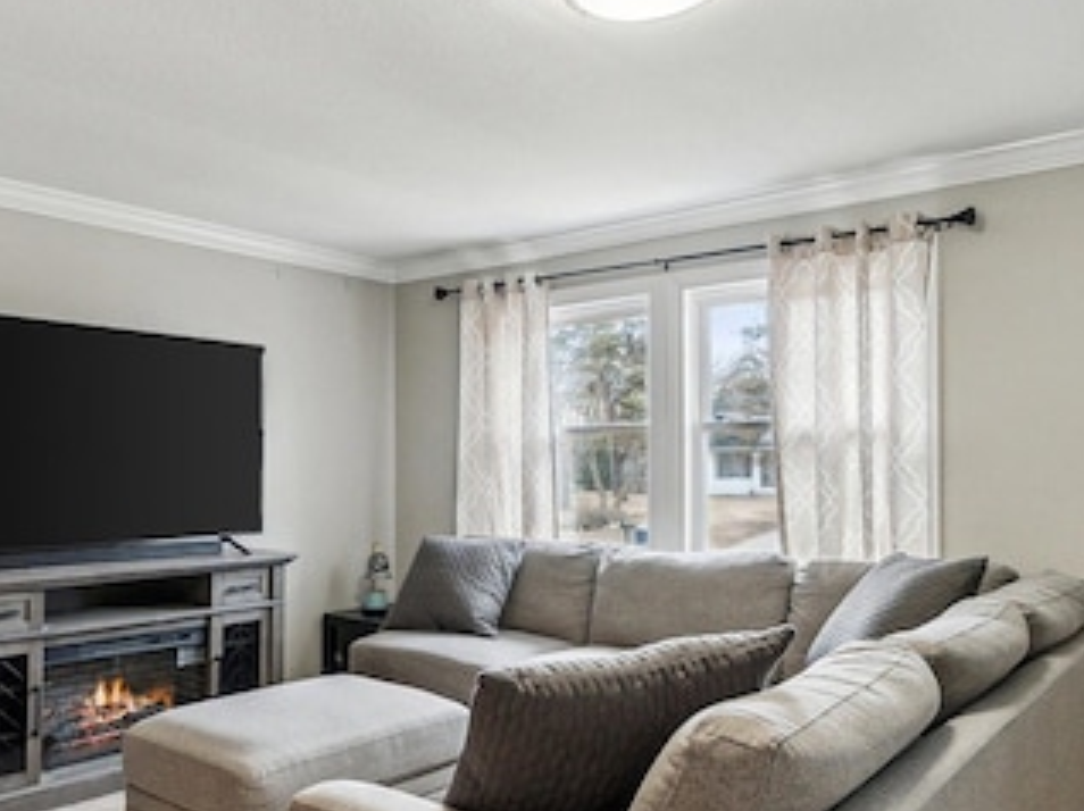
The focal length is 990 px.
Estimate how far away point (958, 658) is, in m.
2.023
